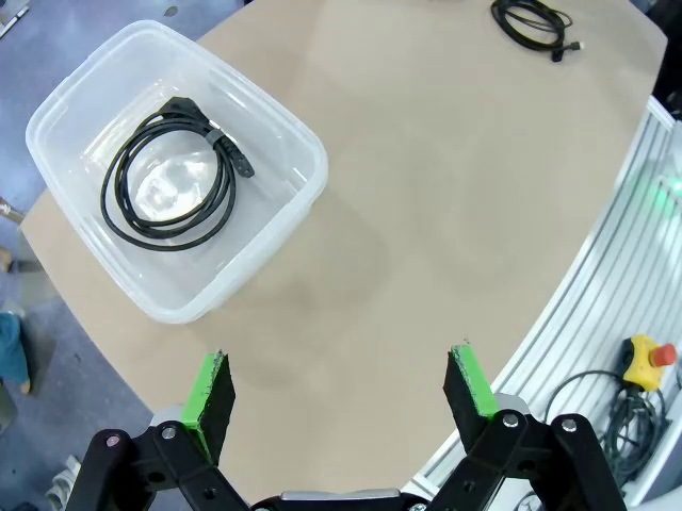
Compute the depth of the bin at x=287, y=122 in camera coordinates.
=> From the viewpoint of this photo, the bin at x=287, y=122 is 32.6 cm away.
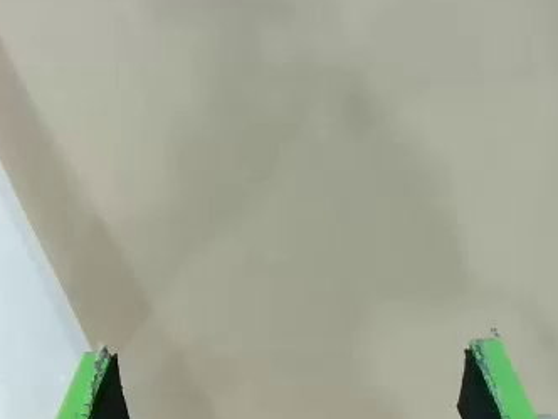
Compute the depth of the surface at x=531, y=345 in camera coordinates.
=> From the viewpoint of this photo, the surface at x=531, y=345 is 22.7 cm away.
